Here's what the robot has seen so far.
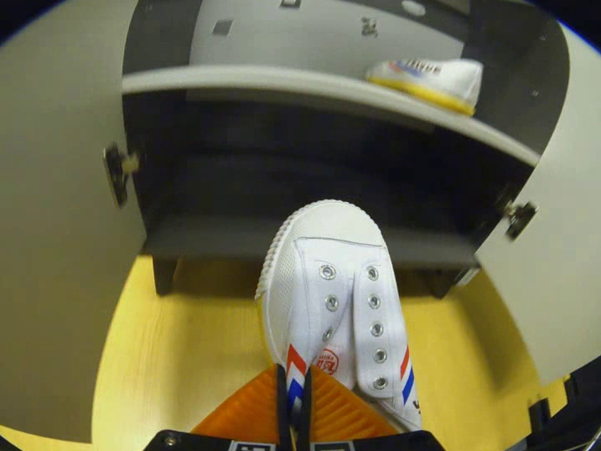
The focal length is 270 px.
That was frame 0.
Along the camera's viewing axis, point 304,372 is 0.108 meters out.
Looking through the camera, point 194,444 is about 0.045 meters away.
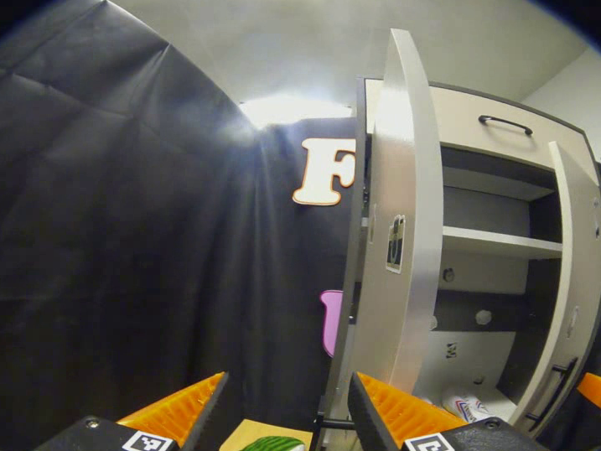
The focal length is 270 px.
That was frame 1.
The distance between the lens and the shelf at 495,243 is 0.351 meters.
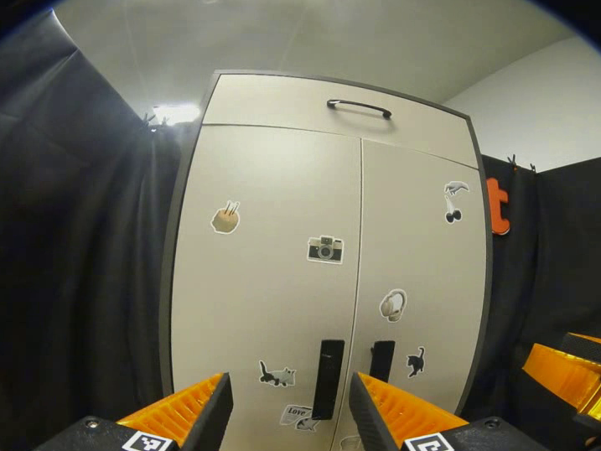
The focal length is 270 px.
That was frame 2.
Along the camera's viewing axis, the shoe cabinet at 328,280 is 0.329 meters out.
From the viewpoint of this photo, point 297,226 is 0.342 meters away.
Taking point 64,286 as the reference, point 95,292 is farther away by 0.162 meters.
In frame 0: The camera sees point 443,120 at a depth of 0.214 meters.
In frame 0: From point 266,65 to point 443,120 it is 0.304 meters.
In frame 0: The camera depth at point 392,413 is 0.100 meters.
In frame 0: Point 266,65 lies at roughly 0.368 meters from the camera.
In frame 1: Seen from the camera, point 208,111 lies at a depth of 0.682 meters.
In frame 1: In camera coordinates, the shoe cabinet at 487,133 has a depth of 0.331 meters.
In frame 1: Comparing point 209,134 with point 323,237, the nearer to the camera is point 209,134.
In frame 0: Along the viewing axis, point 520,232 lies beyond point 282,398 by 0.178 meters.
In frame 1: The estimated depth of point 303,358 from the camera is 0.850 meters.
